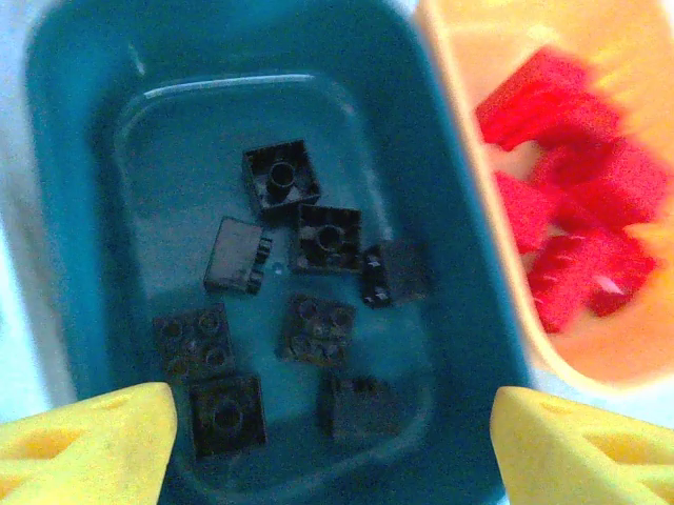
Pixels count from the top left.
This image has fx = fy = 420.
**For alignment with the teal tub located at (74, 210), how should the TCP move sideways and vertically in the tool frame? Answer in a sentence.**
To center the teal tub located at (74, 210) on the tool axis, the gripper moves 9.6cm to the left and 2.0cm up.

**Along the line the hand is pointing, how far ahead of the fingertips does the black bricks located at (317, 242) lie? Answer in a sentence.**
Moving straight along its axis, the tool tip reaches the level of the black bricks located at (317, 242) after 11.3cm.

**Give the horizontal offset in the image from the fingertips to the black bricks located at (317, 242). Answer in a sentence.**
The lateral shift required before the jaws line up with the black bricks located at (317, 242) is 0.8cm to the left.

**What's the depth of the teal tub located at (74, 210) in this frame? Answer in a sentence.**
In camera coordinates, the teal tub located at (74, 210) has a depth of 15.2cm.

